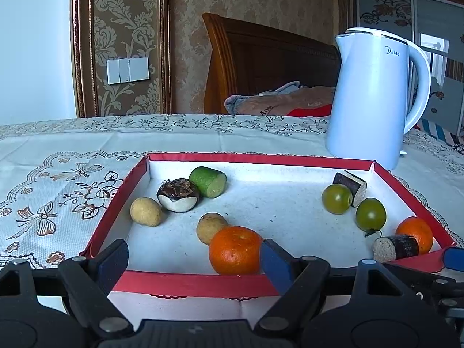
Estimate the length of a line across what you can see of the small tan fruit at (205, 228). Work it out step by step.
True size ~ 2.8 cm
Endpoints: (197, 237), (220, 215)
Size in the image = sqrt((220 - 197)**2 + (237 - 215)**2) = 32 px
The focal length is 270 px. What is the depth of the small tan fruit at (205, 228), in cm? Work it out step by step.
Distance = focal length * true size / size in the image = 270 * 2.8 / 32 = 23.6 cm
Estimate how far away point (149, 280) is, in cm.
16.8
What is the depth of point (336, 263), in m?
0.21
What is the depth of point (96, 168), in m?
0.39
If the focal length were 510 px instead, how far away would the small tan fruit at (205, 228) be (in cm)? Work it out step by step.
Distance = focal length * true size / size in the image = 510 * 2.8 / 32 = 44.6 cm
